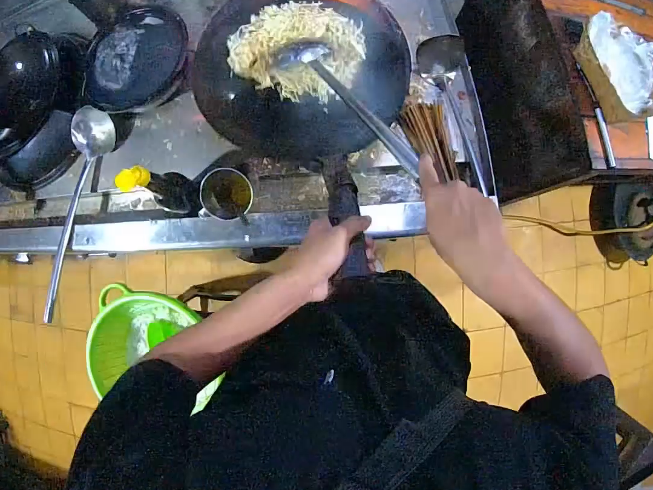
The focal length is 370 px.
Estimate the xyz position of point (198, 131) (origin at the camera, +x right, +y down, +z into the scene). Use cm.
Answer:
(-27.0, -24.3, 74.0)

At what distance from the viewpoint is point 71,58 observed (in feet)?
2.15

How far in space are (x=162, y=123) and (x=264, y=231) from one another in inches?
13.44

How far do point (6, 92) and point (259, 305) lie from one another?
2.983 ft

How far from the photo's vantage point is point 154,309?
82.9cm

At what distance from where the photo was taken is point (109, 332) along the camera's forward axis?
77.5cm

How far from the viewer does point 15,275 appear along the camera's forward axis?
1.32m

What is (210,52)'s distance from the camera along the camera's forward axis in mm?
617

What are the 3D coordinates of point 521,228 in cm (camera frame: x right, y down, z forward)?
(79.1, -4.6, 135.4)

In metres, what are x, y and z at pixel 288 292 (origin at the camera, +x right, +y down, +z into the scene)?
(-0.040, 0.051, 0.397)

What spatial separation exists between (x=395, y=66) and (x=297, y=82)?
213 millimetres

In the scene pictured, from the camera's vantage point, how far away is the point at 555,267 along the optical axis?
4.394ft

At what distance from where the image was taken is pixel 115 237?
127.4 cm

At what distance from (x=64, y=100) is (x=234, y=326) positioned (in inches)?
28.05

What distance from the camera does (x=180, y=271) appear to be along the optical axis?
4.474 ft

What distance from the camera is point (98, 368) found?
761 millimetres
